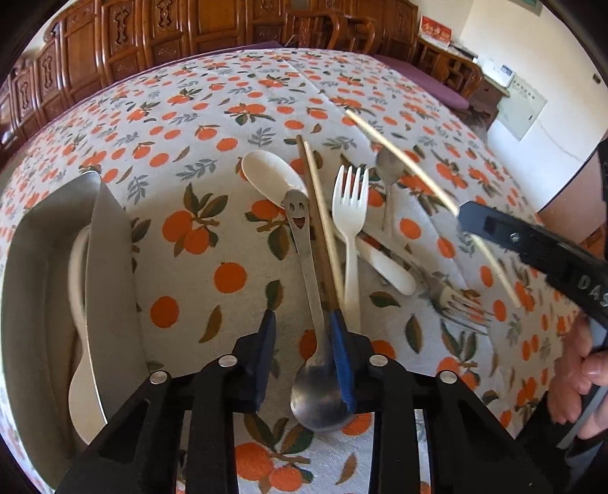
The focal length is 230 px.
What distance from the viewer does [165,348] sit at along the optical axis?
0.382 feet

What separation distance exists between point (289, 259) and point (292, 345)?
55mm

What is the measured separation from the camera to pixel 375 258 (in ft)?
0.495

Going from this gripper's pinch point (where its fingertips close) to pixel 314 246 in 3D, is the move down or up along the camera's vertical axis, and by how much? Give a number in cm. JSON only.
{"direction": "up", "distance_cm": 4.3}

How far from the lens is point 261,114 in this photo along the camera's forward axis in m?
0.231

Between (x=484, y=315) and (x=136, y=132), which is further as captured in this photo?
(x=136, y=132)

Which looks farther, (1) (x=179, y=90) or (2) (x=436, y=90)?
(2) (x=436, y=90)

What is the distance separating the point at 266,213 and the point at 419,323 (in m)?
0.134

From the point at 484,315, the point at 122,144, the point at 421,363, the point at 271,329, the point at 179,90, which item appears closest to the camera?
the point at 271,329

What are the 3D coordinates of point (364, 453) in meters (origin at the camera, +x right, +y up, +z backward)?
(0.037, -0.118, -0.101)

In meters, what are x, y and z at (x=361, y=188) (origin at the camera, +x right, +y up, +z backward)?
(0.041, 0.050, -0.157)

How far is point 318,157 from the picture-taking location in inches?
7.99

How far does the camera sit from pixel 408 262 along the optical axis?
6.37 inches

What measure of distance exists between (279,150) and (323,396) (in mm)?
200

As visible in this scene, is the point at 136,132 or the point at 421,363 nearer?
the point at 421,363

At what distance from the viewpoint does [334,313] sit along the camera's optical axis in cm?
11.2

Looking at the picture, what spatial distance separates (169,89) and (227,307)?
37.9 cm

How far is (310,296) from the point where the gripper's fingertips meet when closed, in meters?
0.016

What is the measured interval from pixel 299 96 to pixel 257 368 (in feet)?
1.052

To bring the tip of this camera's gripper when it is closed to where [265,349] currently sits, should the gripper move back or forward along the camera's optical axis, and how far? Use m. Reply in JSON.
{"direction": "back", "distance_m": 0.042}

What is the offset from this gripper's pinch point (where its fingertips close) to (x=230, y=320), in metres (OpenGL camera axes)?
(-0.043, -0.002, 0.000)

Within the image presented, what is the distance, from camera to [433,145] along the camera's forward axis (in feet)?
0.828

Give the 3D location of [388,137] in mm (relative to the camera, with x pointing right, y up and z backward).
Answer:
(101, 145, -240)

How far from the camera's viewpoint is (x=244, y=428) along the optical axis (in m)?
0.103

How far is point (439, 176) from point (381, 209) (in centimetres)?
10.9

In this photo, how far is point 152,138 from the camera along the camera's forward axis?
200mm

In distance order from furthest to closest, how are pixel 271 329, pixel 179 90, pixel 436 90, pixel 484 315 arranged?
pixel 436 90
pixel 179 90
pixel 484 315
pixel 271 329
